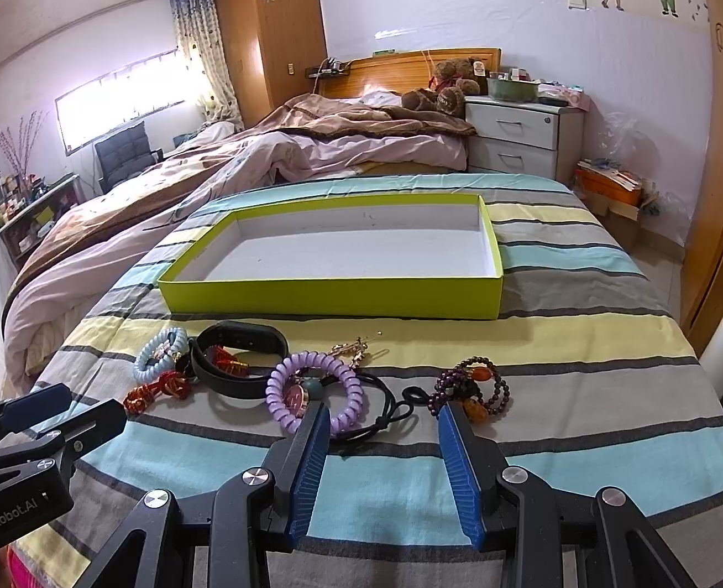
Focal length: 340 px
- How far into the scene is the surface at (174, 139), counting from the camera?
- 2421 mm
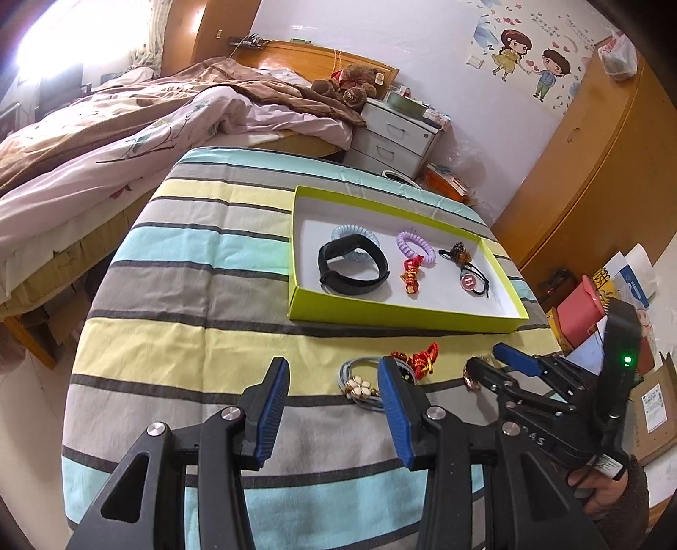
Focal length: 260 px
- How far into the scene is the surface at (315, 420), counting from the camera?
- 150 mm
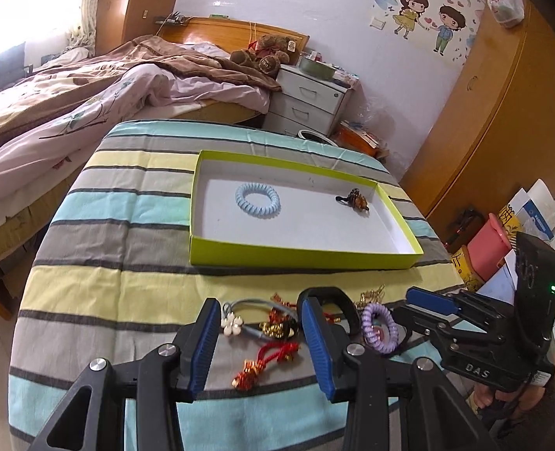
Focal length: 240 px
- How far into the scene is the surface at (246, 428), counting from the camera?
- 116 mm
